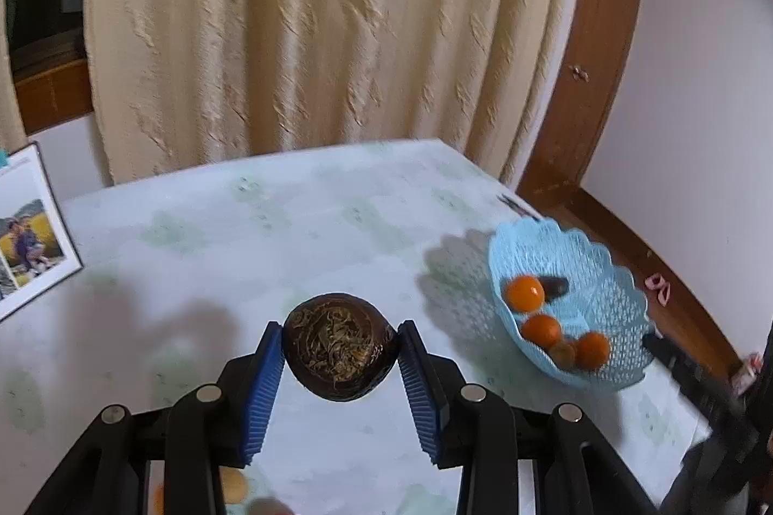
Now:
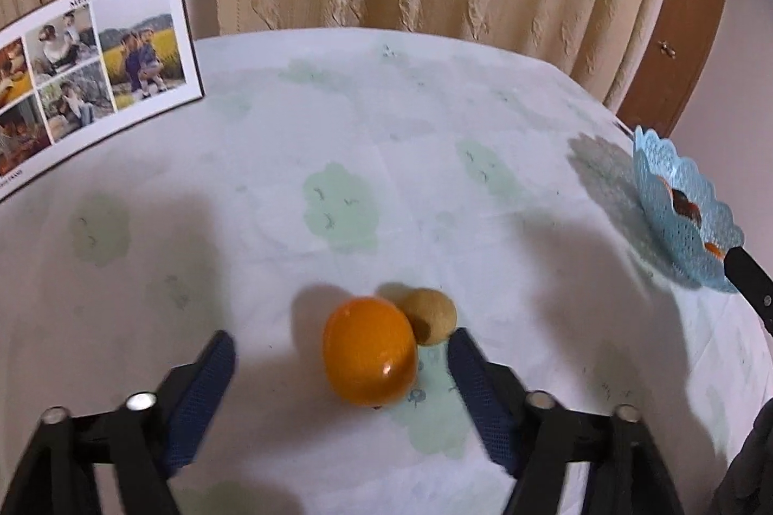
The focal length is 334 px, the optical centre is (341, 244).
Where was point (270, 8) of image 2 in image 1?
[156, 126]
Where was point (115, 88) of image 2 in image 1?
[13, 269]
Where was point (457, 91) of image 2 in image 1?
[304, 225]
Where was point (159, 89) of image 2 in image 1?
[46, 266]
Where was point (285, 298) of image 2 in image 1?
hidden
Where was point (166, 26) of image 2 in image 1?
[40, 210]
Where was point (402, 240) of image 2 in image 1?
hidden
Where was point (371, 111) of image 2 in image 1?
[210, 276]
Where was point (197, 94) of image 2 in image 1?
[77, 266]
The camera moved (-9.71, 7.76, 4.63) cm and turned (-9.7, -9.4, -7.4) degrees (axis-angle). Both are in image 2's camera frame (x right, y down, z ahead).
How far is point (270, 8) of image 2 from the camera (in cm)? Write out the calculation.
Same point in image 1: (156, 126)
Lens distortion: too large to triangulate
Depth by eye ≈ 48.8 cm
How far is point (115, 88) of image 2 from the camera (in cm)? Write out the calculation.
Same point in image 1: (13, 269)
Lens distortion: too large to triangulate
Depth by eye ≈ 21.3 cm
